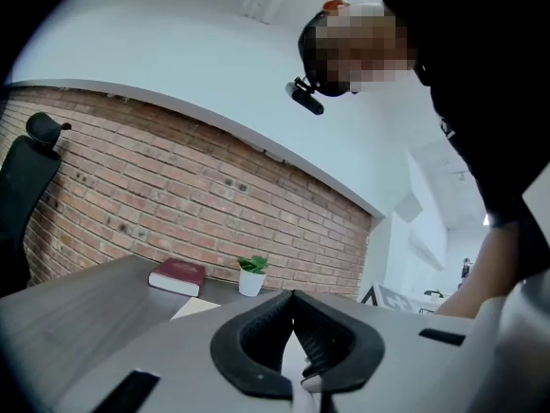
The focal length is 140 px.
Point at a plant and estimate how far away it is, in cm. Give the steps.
Location: (257, 264)
Endpoints: (239, 264), (267, 264)
Span in pixels = 267 − 239 = 28 px
True span ≈ 12.0 cm
Distance = focal length × true span ÷ span in pixels = 140 × 12.0 ÷ 28 = 60.0 cm
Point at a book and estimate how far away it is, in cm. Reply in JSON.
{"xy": [176, 275], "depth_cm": 35.6}
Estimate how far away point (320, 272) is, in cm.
88.1
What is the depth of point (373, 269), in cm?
104.7
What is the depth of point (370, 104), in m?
1.169
